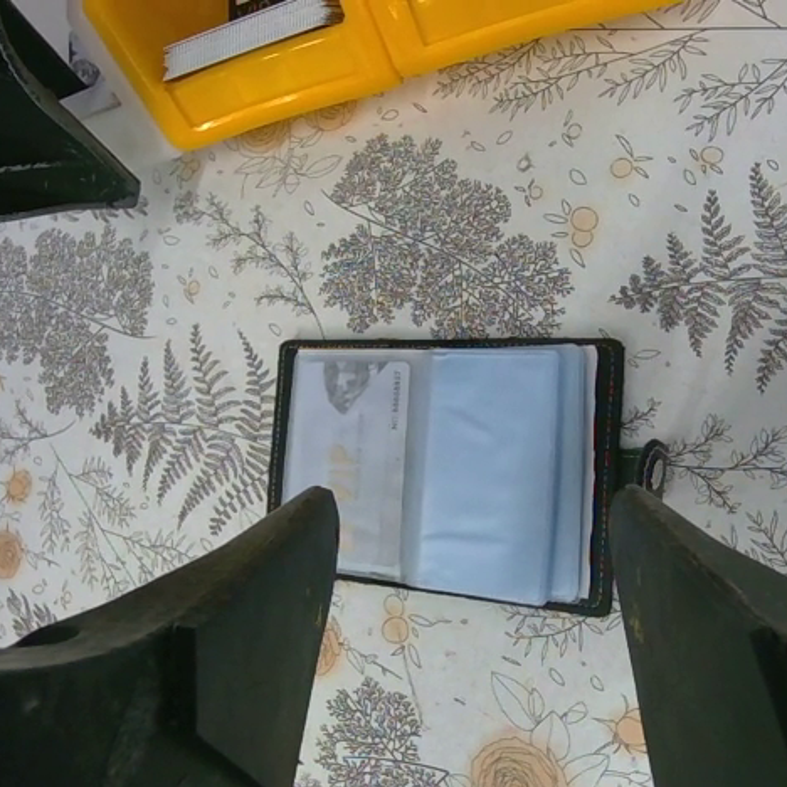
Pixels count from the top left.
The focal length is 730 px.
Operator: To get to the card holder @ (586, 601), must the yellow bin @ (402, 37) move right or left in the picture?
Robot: right
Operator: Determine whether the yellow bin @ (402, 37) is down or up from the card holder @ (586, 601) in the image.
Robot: up
